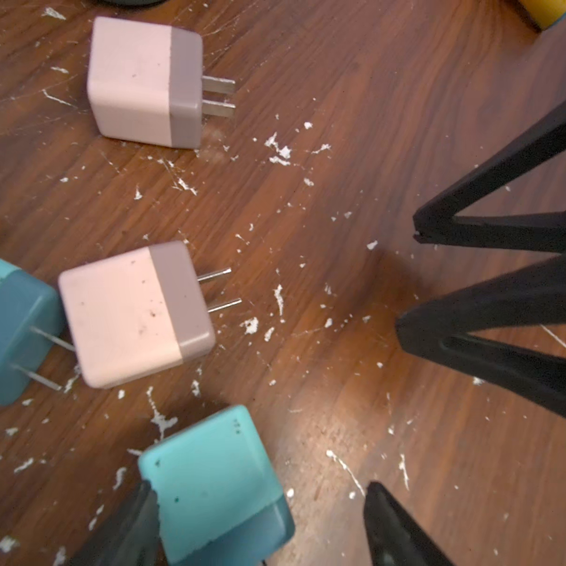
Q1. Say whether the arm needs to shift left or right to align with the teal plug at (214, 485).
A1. left

